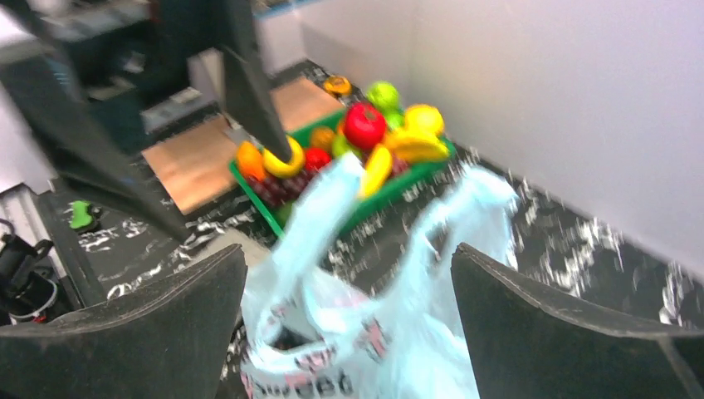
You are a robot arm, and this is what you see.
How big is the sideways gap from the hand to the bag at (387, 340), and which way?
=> 0.03m right
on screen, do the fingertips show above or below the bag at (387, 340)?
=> above
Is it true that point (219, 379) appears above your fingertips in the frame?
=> no
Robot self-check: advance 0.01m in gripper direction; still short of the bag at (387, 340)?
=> yes
